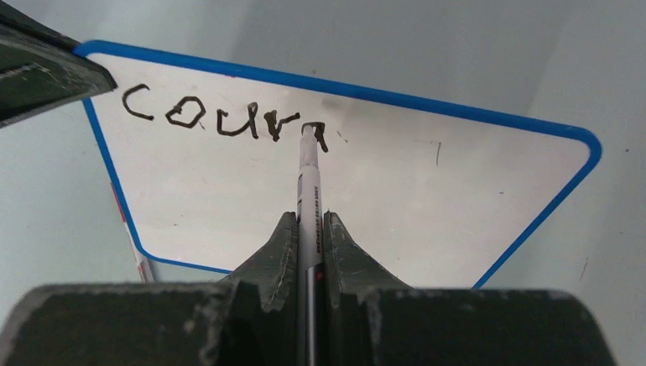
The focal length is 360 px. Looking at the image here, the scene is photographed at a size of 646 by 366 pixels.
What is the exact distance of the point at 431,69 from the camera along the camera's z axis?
375 mm

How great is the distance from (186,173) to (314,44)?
8.10 inches

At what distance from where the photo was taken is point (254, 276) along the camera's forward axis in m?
0.082

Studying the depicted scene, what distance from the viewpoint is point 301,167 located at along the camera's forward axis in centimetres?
15.5

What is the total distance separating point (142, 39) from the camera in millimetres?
369

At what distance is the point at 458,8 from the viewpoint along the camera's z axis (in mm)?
381

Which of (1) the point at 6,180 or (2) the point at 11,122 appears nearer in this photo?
(2) the point at 11,122

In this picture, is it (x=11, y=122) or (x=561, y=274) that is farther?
(x=561, y=274)

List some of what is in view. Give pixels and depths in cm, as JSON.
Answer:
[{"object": "writing", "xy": [221, 130], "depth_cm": 21.7}]

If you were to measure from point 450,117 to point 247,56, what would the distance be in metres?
0.249

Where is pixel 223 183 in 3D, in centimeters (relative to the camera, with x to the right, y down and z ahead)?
(-7.0, 0.0, 25.0)

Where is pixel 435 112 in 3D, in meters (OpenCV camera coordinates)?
(0.060, -0.038, 0.193)

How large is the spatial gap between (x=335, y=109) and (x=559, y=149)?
0.125 metres

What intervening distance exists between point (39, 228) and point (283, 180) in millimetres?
280

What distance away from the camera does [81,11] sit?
1.205 feet

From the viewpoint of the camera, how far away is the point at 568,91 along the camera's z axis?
0.378m

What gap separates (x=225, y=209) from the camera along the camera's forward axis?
269mm

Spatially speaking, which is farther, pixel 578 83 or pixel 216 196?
pixel 578 83
